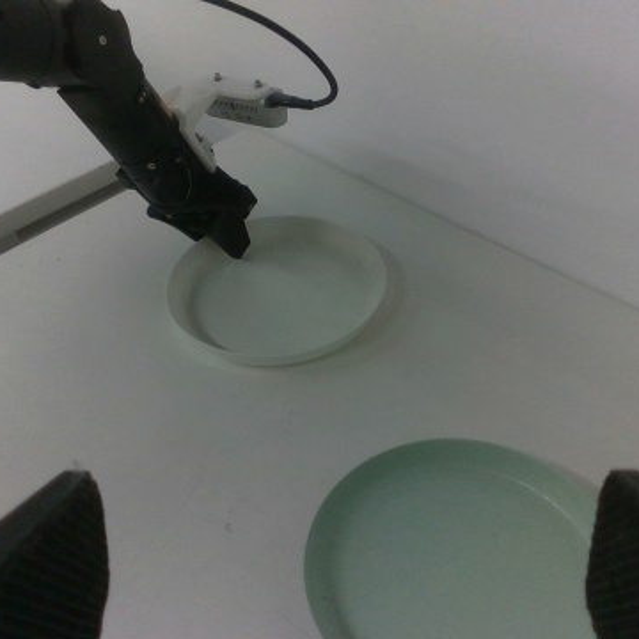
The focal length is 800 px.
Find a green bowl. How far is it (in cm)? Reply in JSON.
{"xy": [460, 531], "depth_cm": 50.3}
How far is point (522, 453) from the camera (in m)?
0.531
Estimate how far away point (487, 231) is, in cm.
72.0
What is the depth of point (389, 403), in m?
0.588
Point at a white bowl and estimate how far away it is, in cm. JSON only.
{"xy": [279, 291], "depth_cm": 68.2}
